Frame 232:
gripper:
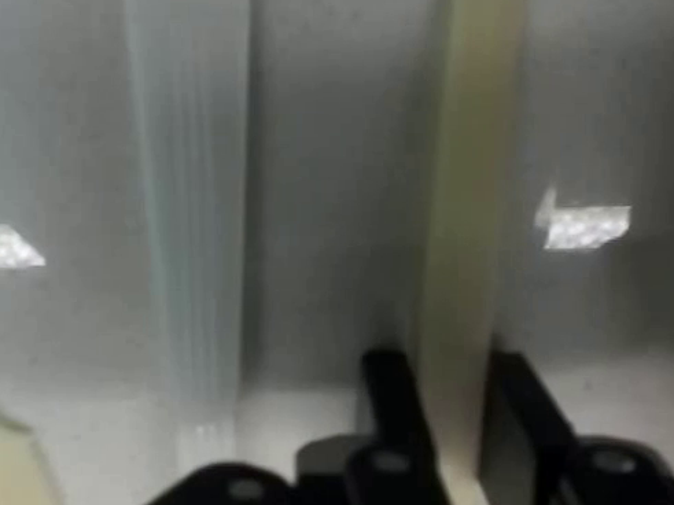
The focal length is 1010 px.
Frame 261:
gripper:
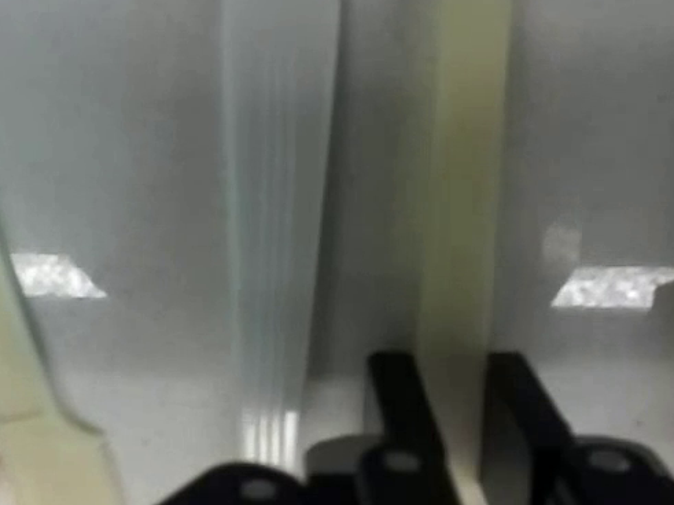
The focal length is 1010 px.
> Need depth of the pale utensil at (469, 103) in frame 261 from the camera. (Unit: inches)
6.3
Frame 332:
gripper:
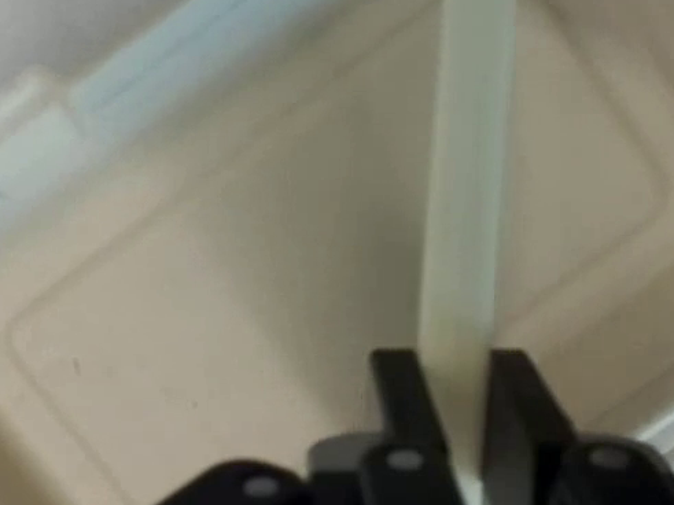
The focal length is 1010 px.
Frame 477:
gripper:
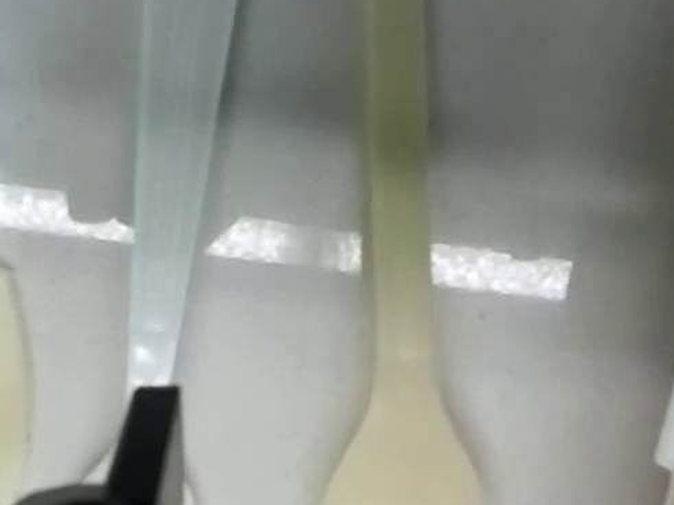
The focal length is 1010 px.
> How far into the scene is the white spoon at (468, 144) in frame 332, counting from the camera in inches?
5.6
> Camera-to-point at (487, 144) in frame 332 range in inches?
5.6
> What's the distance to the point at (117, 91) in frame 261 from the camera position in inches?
6.0
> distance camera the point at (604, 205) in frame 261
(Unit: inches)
6.6
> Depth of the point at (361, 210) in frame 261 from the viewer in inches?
6.4
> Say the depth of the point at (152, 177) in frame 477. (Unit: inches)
7.5
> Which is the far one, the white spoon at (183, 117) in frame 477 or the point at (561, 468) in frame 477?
point at (561, 468) in frame 477
